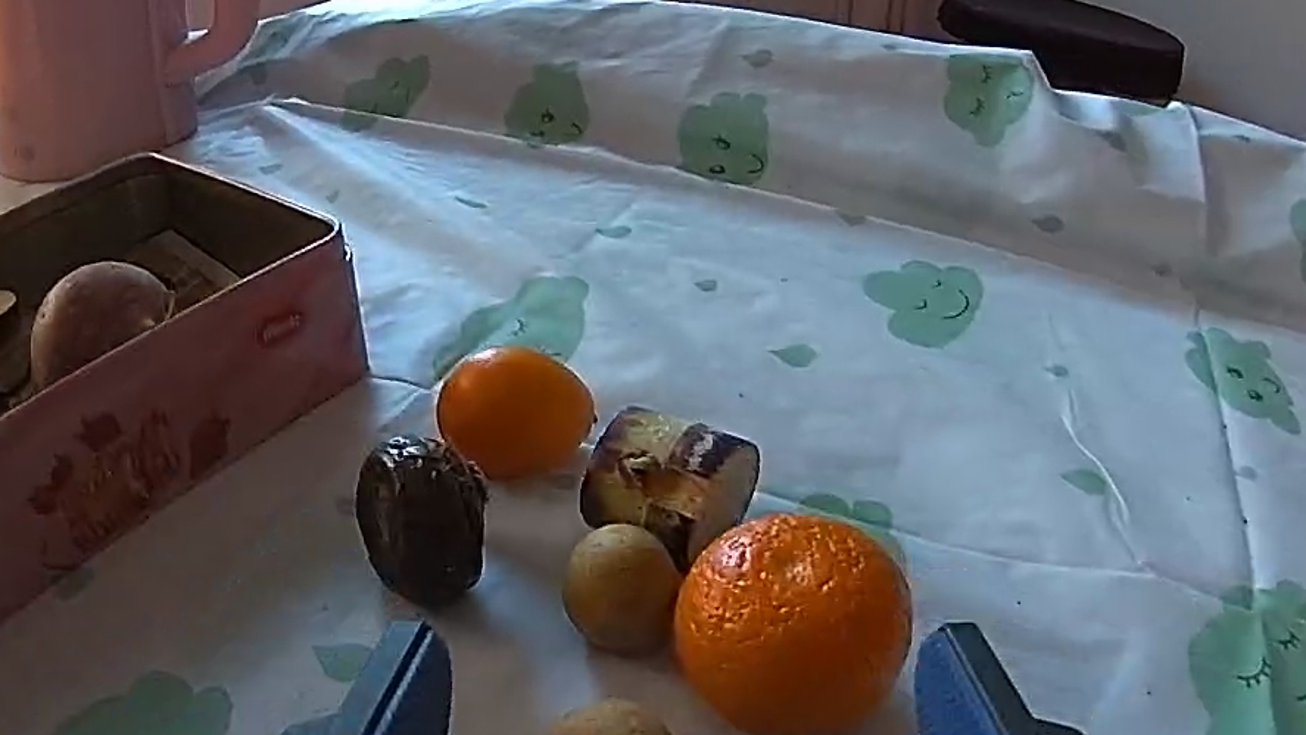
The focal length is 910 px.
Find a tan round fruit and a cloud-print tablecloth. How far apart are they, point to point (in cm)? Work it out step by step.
Tan round fruit: at (620, 589), depth ≈ 18.1 cm
Cloud-print tablecloth: at (963, 214), depth ≈ 36.6 cm
Difference across the image ≈ 17.8 cm
Depth difference = 36.6 - 18.1 = 18.5 cm
Straight-line distance = sqrt(difference across the image^2 + depth difference^2) = sqrt(17.8^2 + 18.5^2) = 25.7 cm
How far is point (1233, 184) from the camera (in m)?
0.340
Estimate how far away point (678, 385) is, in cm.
26.8
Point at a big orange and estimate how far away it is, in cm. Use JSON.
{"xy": [794, 626], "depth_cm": 15.8}
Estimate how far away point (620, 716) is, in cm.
15.1
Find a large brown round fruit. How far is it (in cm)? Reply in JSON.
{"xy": [102, 310], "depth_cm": 22.0}
